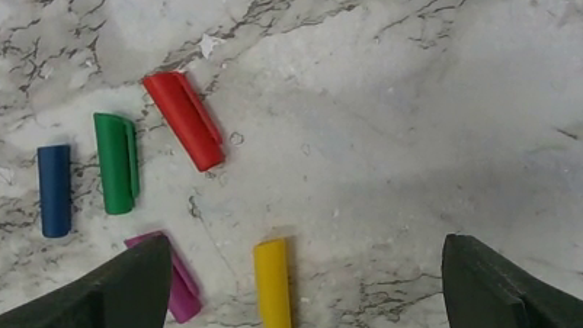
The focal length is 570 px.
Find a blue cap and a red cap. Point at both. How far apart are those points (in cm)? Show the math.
Blue cap: pixel (54, 158), depth ≈ 23.9 cm
Red cap: pixel (173, 93), depth ≈ 21.6 cm
Offset in the image plane ≈ 6.2 cm
Depth offset = 23.9 − 21.6 = 2.3 cm
Distance = √(offset in the image plane² + depth offset²) = √(6.2² + 2.3²) = 6.6 cm
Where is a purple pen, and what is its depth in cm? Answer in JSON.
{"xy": [182, 295], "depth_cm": 23.7}
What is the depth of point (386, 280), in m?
0.22
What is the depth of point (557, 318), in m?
0.09
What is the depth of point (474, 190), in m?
0.20
